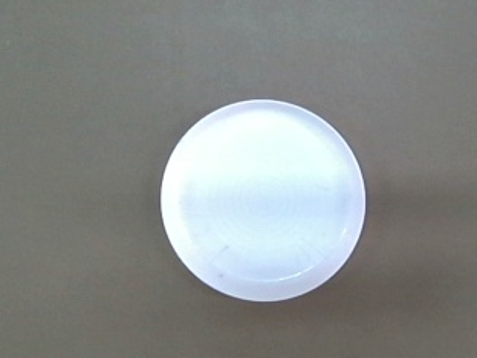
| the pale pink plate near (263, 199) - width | 7 inches |
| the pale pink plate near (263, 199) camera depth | 21 inches |
